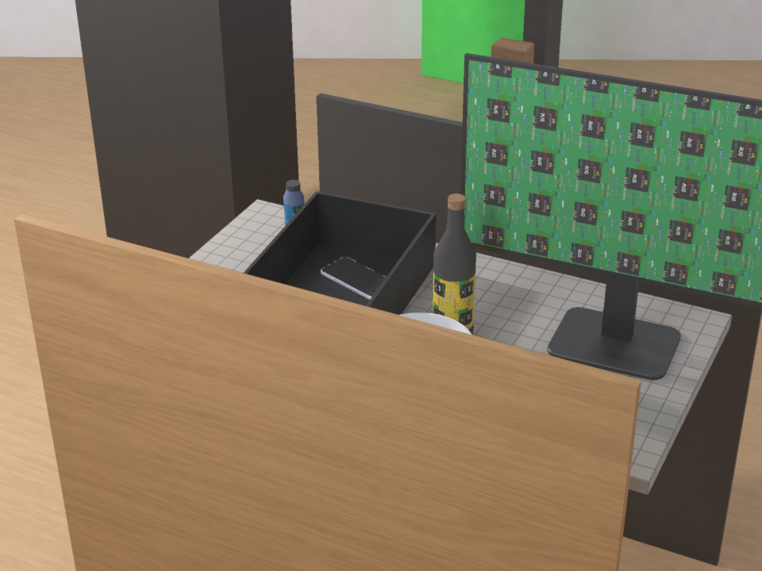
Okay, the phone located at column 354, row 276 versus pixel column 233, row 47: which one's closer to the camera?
The phone located at column 354, row 276.
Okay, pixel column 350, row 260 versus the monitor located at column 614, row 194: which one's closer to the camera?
The monitor located at column 614, row 194.
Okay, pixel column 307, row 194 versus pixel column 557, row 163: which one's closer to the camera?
Pixel column 557, row 163.
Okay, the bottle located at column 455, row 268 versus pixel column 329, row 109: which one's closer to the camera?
The bottle located at column 455, row 268.
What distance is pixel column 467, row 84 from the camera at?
237 centimetres.
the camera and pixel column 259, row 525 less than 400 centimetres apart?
Yep.
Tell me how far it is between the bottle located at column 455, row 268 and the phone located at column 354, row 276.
35 centimetres.
